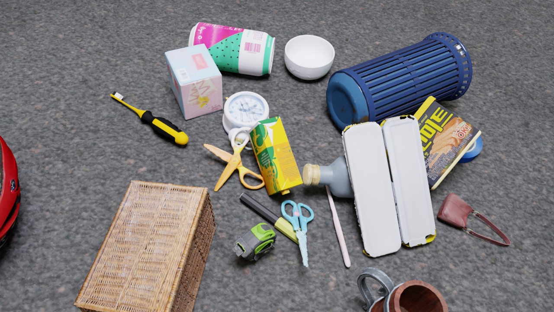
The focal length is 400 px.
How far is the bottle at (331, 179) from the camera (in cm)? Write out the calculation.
Edge pixels: (302, 176), (349, 176)
Physical size across the line of sight ≈ 7.7 cm
Size in pixels = 349 − 302 = 47 px
Distance from the camera = focal length × physical size / size in pixels = 400 × 7.7 / 47 = 65.5 cm
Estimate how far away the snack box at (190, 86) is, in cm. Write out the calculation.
Edge pixels: (188, 46), (204, 114)
Physical size across the line of sight ≈ 13.1 cm
Size in pixels = √((204 − 188)² + (114 − 46)²) = 70 px
Distance from the camera = focal length × physical size / size in pixels = 400 × 13.1 / 70 = 74.9 cm
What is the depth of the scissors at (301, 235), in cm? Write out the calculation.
Edge pixels: (281, 203), (308, 266)
Physical size across the line of sight ≈ 10.6 cm
Size in pixels = √((308 − 281)² + (266 − 203)²) = 69 px
Distance from the camera = focal length × physical size / size in pixels = 400 × 10.6 / 69 = 61.4 cm
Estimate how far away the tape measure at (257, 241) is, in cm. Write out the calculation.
Edge pixels: (237, 255), (273, 230)
Physical size across the line of sight ≈ 6.5 cm
Size in pixels = √((273 − 237)² + (255 − 230)²) = 44 px
Distance from the camera = focal length × physical size / size in pixels = 400 × 6.5 / 44 = 59.1 cm
